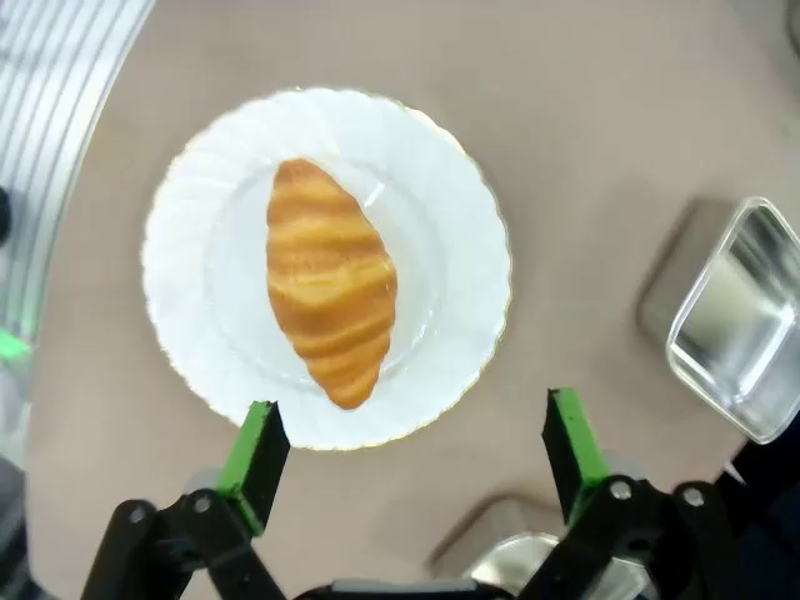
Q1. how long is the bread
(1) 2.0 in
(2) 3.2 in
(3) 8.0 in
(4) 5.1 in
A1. 4

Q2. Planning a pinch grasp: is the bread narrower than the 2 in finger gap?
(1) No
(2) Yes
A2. 1

